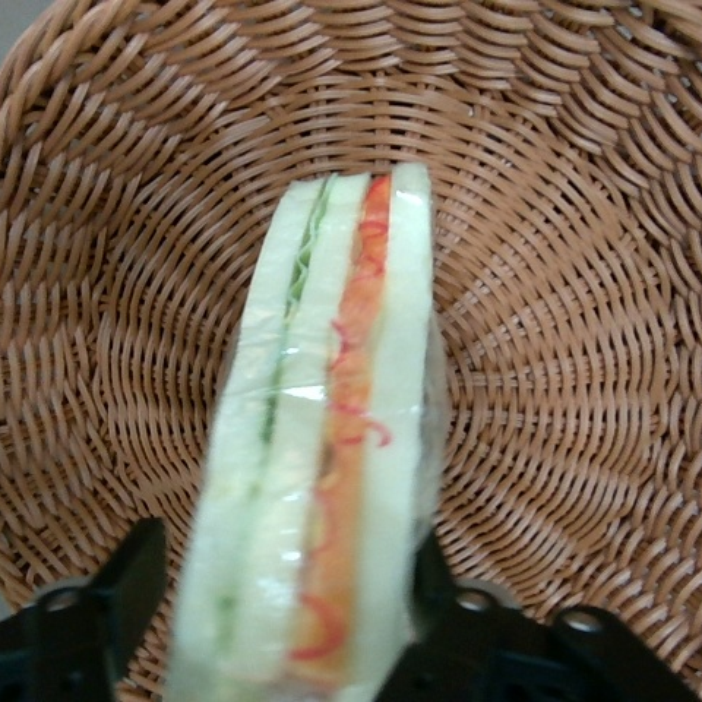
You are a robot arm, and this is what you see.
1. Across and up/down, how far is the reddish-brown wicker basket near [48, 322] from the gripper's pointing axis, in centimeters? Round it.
Left by 9 centimeters, then up by 6 centimeters
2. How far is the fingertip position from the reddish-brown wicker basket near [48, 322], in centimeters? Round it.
12 centimeters
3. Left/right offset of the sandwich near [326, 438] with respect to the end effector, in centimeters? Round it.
Right by 1 centimeter
